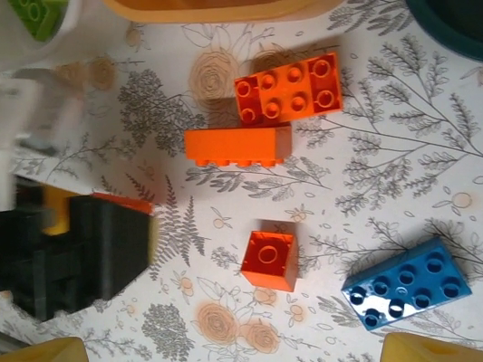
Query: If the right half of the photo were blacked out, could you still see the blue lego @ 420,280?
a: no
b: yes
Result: a
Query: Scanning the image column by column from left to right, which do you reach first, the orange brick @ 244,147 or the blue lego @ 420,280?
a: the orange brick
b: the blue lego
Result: a
